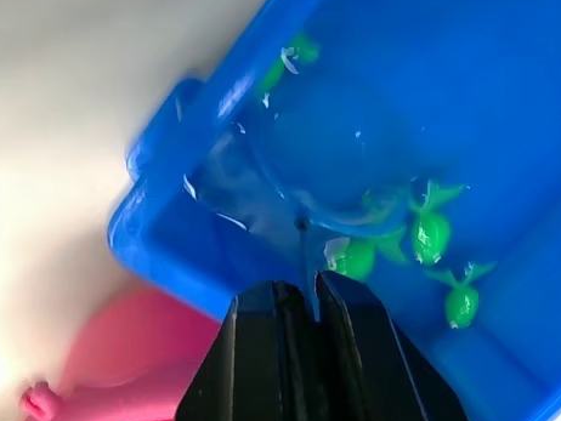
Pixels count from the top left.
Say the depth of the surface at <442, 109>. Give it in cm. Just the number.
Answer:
19.8
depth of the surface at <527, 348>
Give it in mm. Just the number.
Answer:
214
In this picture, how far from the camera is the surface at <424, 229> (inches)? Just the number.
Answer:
8.1
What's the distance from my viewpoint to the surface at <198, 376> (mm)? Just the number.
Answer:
66
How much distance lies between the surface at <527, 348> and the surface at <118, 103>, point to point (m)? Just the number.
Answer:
0.204
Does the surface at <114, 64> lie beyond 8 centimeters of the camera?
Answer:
yes
